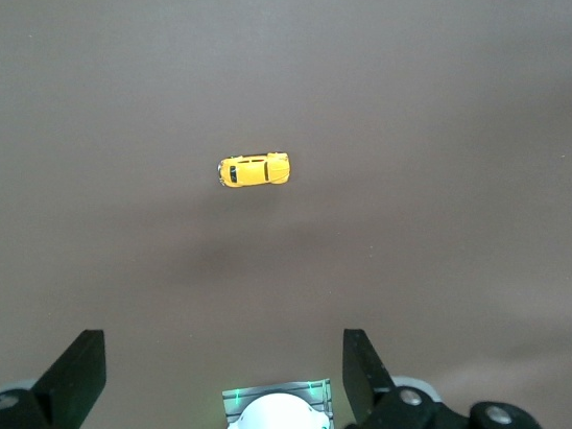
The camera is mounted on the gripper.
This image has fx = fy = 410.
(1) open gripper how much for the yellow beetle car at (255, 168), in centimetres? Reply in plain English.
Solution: The yellow beetle car at (255, 168) has a width of 4.5 cm.
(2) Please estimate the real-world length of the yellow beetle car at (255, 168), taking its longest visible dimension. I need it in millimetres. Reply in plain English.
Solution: Measured end to end, the yellow beetle car at (255, 168) is approximately 108 mm.
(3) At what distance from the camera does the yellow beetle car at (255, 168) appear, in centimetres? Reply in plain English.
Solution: The camera sees the yellow beetle car at (255, 168) at a depth of 60.1 cm.
